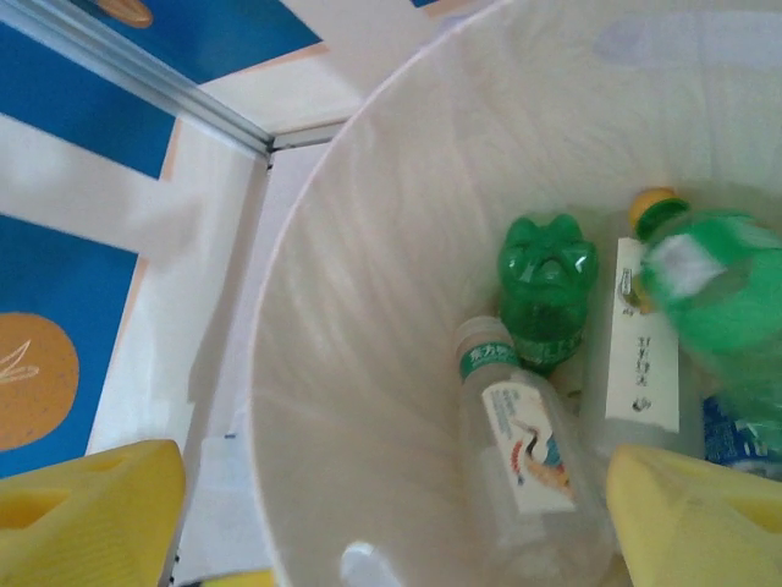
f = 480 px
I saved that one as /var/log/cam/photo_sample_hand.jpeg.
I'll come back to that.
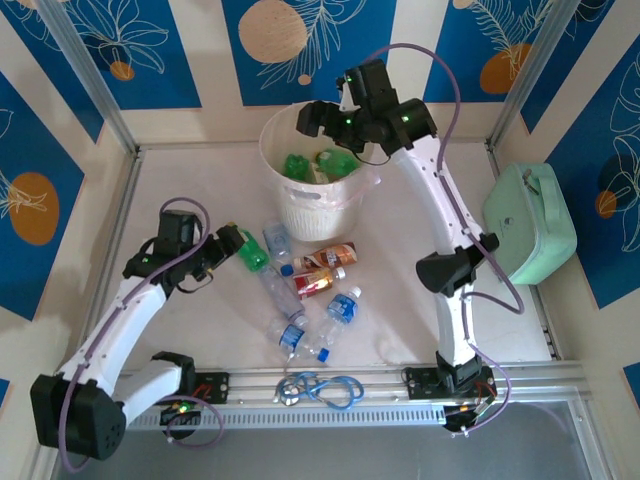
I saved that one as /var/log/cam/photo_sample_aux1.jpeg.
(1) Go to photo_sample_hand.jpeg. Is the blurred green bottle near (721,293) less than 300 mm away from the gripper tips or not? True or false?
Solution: True.
